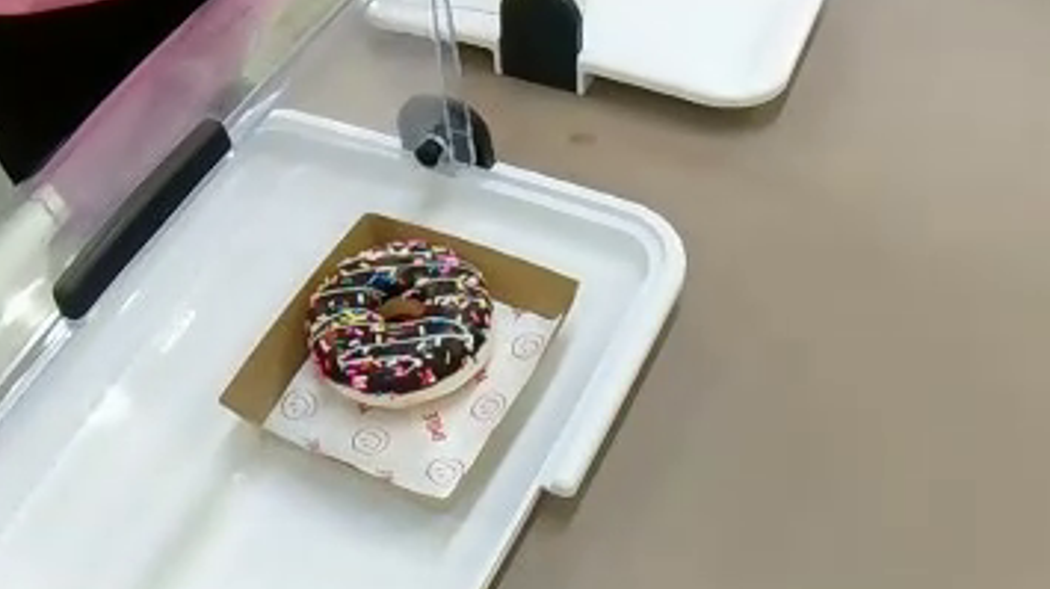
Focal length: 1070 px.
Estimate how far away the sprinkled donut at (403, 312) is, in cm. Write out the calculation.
True span ≈ 9.0 cm
Opposite edges: (309, 322), (489, 322)
Span in the image = 489 - 309 = 180 px
Distance from the camera = focal length × true span / span in the image = 1070 × 9.0 / 180 = 53.5 cm
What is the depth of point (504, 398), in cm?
52.0
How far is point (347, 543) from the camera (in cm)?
49.6
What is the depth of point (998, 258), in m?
0.55
